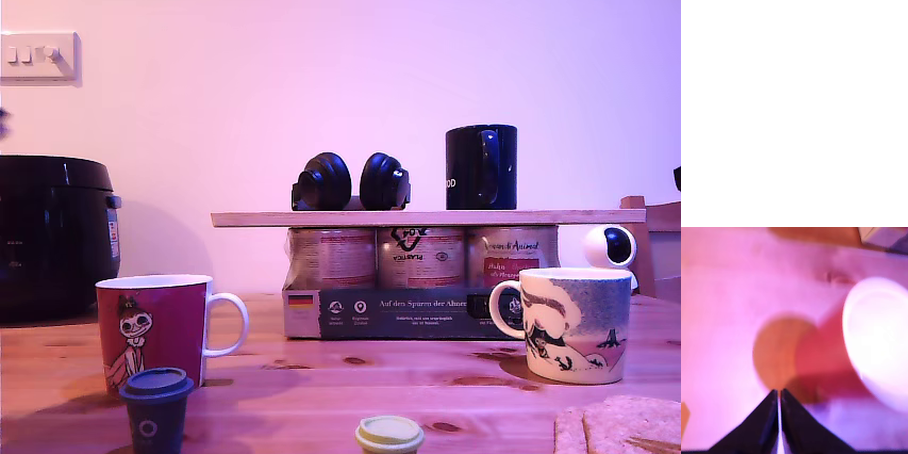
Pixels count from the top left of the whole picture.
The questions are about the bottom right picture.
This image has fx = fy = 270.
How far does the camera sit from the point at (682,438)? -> approx. 0.193m
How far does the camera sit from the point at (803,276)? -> approx. 0.292m
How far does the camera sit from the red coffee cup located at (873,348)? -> approx. 0.198m
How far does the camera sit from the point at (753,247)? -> approx. 0.275m
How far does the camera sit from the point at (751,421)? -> approx. 0.096m
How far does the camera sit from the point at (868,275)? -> approx. 0.337m
